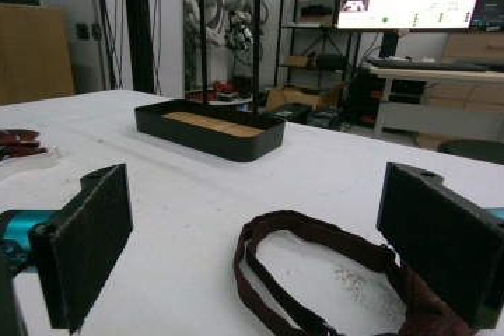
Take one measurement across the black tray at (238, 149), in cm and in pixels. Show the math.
Real size ≈ 20.0 cm
Edges: (136, 115), (280, 144)
Apparent size = √((280 − 136)² + (144 − 115)²) = 147 px
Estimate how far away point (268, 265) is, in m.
0.189
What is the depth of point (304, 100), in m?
2.450
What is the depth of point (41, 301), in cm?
16.1
